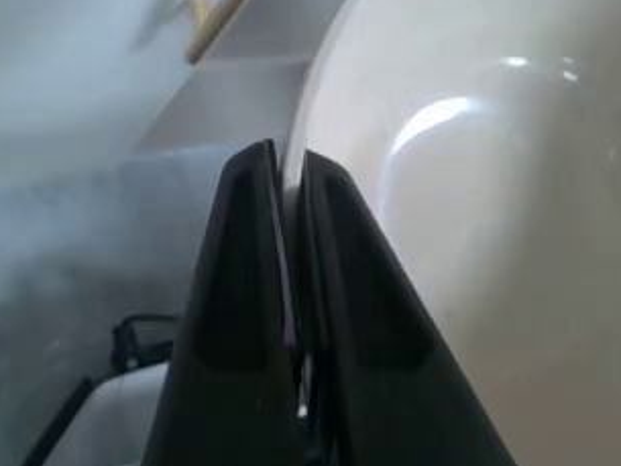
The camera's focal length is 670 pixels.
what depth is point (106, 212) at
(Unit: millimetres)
897 millimetres
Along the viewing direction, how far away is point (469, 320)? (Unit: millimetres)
185 millimetres
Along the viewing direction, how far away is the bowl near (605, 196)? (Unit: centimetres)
18.9 centimetres
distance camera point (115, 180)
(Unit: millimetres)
905 millimetres
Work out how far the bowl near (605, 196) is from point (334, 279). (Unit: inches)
4.8 inches
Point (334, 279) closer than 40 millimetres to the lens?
no
